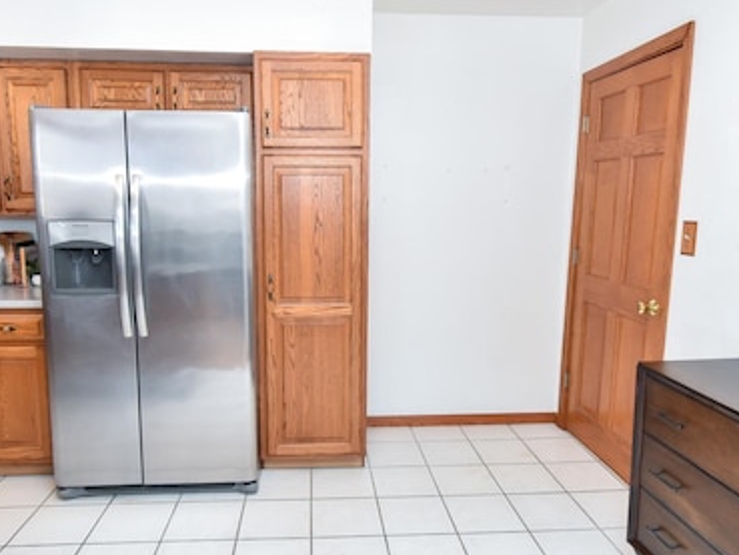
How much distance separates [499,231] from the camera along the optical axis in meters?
3.48

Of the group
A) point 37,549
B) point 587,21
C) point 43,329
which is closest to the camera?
point 37,549

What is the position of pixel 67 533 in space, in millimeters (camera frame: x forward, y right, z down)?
(2332, -1266, 1071)

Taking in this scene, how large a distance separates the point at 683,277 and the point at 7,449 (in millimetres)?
3220

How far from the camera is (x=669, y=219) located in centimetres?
257

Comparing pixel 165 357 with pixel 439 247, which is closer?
pixel 165 357

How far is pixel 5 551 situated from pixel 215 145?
1.84 m

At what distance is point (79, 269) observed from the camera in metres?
2.46

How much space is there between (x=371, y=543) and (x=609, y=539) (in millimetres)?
983

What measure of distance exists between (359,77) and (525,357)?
197 centimetres

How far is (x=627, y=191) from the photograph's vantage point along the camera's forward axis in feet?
9.52

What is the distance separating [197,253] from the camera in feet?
8.18

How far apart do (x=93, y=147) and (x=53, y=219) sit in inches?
13.9

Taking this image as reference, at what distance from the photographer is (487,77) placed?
132 inches

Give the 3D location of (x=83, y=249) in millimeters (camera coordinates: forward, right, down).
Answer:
(2440, -1244, -120)

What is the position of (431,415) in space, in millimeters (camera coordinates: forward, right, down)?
(3579, 377, 859)

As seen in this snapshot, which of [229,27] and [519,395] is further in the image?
[519,395]

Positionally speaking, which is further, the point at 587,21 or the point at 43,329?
the point at 587,21

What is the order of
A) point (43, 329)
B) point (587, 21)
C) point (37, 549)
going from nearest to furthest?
point (37, 549), point (43, 329), point (587, 21)

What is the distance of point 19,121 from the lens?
9.19ft

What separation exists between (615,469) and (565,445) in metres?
0.37

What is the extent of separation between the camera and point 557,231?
3.51m

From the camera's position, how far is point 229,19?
106 inches
